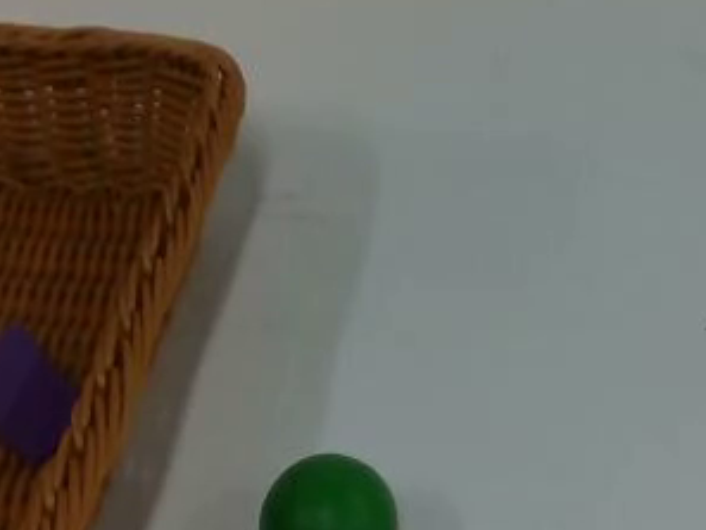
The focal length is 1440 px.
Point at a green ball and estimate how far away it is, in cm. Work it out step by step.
Position in the image: (331, 519)
Edge pixels: (260, 524), (398, 524)
Span in the image = 398 - 260 = 138 px
Physical span ~ 4.3 cm
Distance = focal length * physical span / span in the image = 1440 * 4.3 / 138 = 44.9 cm
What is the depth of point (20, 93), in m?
0.581
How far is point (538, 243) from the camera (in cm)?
58.4
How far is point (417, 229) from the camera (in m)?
0.591
